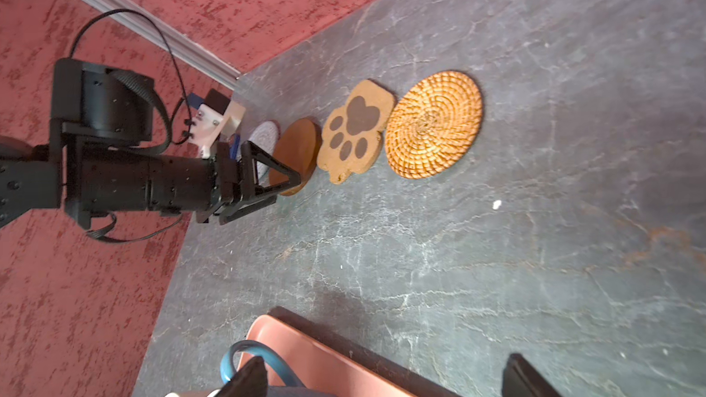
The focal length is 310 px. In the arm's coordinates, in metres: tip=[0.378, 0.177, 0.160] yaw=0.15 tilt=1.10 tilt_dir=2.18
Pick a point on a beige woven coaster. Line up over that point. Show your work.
Beige woven coaster: at (435, 119)
Spot straight below the gripper: (523, 367)
Offset right in the image ≈ -0.037 m
Offset up in the image ≈ 0.199 m
Image right, in the arm's axes = (cos(yaw), sin(yaw)) = (cos(0.15), sin(0.15)) = (0.989, 0.149)
Image up, in the arm's axes = (-sin(yaw), cos(yaw)) = (-0.149, 0.989)
Move = offset right · image right + offset up · image up = -0.037 · (0.989, 0.149) + 0.199 · (-0.149, 0.989) = (-0.066, 0.191) m
Target = tip + move = (0.378, 0.177) + (-0.066, 0.191) = (0.312, 0.368) m
Length of the move = √((-0.066)² + 0.191²) = 0.202 m
Lined up before the move (within 0.02 m)? 0.202 ≥ 0.02, so no
